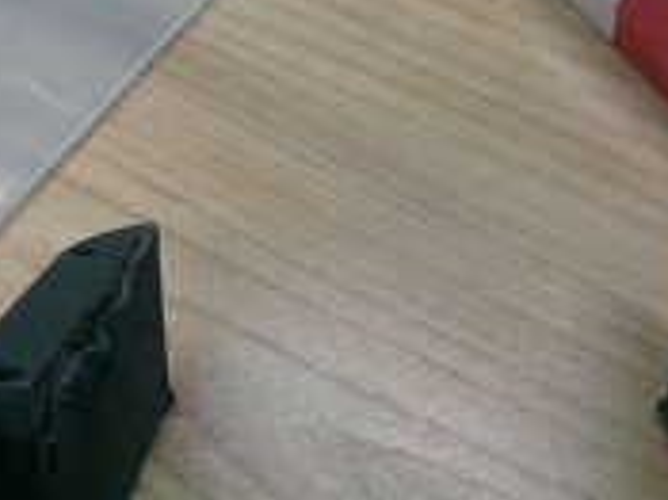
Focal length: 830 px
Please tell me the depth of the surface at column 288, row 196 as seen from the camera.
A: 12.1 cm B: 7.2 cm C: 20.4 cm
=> A
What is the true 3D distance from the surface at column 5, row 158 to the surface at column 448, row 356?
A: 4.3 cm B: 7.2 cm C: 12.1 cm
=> B
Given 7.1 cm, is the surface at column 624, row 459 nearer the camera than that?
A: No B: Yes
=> A
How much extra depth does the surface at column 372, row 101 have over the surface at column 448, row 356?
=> 2.1 cm.
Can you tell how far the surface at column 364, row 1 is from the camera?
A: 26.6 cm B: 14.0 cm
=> B
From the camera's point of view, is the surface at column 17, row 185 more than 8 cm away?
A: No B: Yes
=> B
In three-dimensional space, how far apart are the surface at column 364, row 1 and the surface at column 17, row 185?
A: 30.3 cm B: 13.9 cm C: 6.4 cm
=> C
